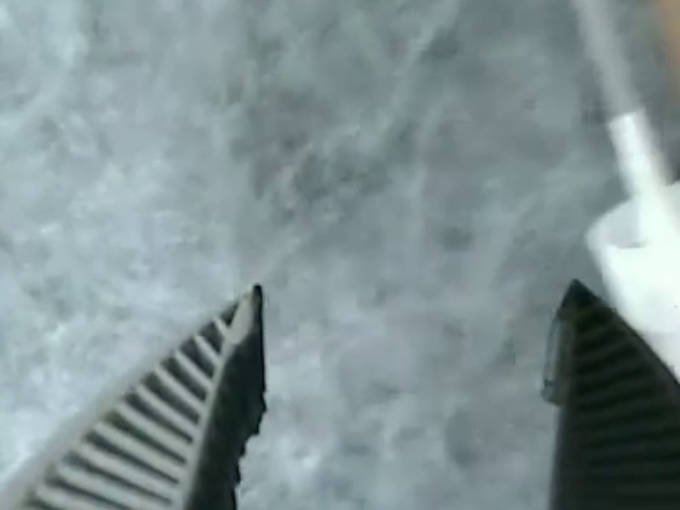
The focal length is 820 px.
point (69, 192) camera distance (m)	0.13
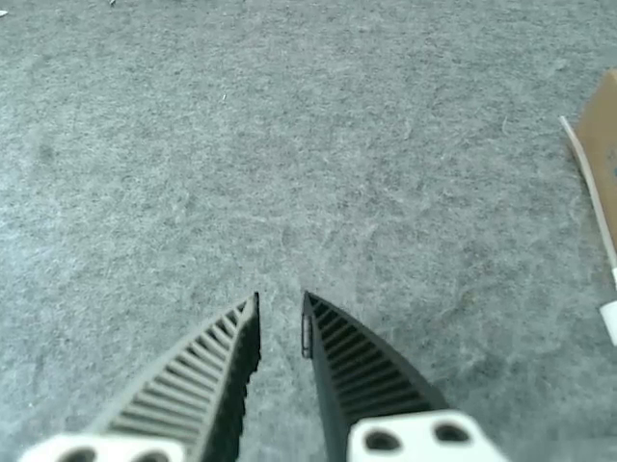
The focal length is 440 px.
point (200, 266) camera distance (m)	0.18
